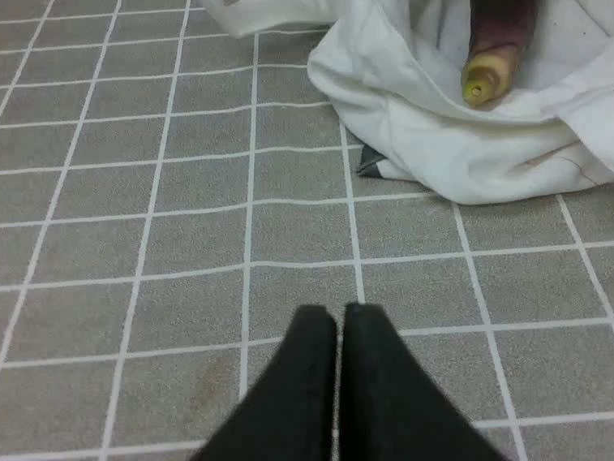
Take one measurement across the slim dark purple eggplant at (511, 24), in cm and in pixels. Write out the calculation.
Physical size ≈ 3.3 cm
Opposite edges: (470, 21), (535, 27)
Size in the image = √((535 − 470)² + (27 − 21)²) = 65 px
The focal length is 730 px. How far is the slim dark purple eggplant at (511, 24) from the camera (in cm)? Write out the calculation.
Depth = focal length × physical size / size in the image = 730 × 3.3 / 65 = 37.1 cm
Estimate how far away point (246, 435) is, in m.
0.078
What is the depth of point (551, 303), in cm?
28.7
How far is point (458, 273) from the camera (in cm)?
29.9
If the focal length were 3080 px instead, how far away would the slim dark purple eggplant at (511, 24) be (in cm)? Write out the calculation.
Depth = focal length × physical size / size in the image = 3080 × 3.3 / 65 = 156.4 cm
